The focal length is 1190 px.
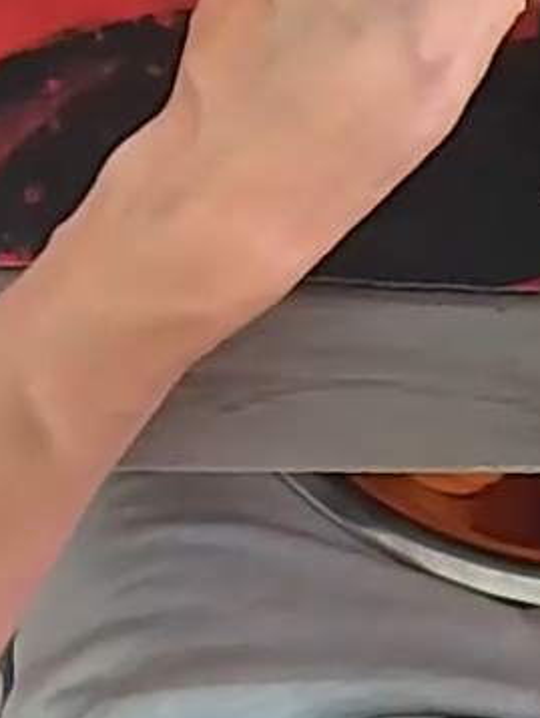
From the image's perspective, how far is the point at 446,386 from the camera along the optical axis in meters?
0.323

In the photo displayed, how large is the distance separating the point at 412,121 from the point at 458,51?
1.7cm

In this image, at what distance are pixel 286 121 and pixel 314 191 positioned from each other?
15 millimetres

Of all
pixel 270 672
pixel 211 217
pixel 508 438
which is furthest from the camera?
pixel 270 672

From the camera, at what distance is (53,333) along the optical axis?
23.8 centimetres

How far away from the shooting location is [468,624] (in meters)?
0.466

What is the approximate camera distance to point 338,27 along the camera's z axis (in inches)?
8.82

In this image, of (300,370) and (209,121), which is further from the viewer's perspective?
(300,370)

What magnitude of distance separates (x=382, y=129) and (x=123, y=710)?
28.3 cm

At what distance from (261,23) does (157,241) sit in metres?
0.048

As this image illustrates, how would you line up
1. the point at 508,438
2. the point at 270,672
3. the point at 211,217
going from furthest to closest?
the point at 270,672, the point at 508,438, the point at 211,217

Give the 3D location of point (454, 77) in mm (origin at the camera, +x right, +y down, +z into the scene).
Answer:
(37, -56, 231)

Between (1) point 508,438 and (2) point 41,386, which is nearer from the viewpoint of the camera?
(2) point 41,386

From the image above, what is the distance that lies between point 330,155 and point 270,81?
0.018 m

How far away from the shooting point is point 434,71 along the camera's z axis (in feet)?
0.750

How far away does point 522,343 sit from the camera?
12.65 inches

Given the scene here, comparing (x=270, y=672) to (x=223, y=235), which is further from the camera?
(x=270, y=672)

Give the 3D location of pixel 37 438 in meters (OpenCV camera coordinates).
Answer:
(-0.046, 0.015, 0.242)

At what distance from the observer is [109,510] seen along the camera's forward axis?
49.6 cm

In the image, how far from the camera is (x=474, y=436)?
32.3cm

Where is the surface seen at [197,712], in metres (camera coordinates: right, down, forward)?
(-0.025, 0.123, 0.431)

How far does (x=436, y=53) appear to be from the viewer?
0.228 m

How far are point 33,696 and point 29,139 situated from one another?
0.789 ft
